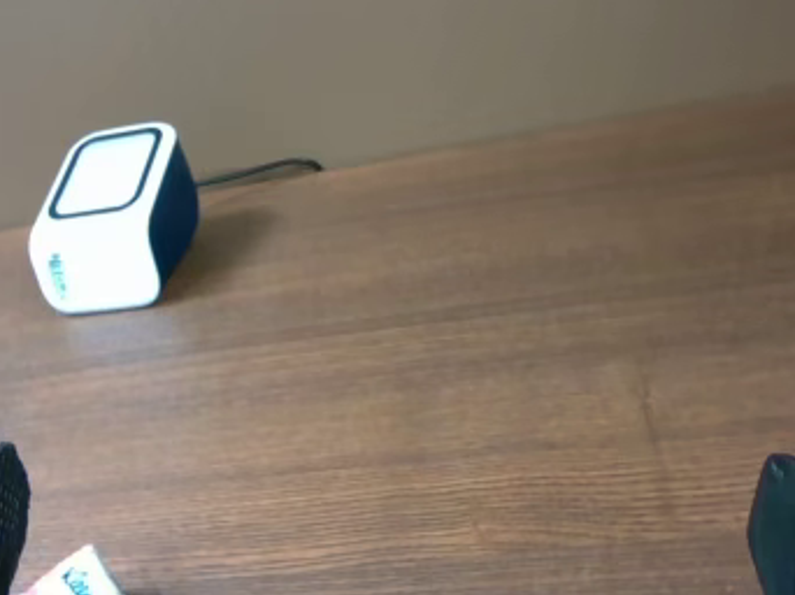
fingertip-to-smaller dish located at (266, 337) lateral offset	can't see any smaller dish
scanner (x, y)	(112, 219)
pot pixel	pot not visible
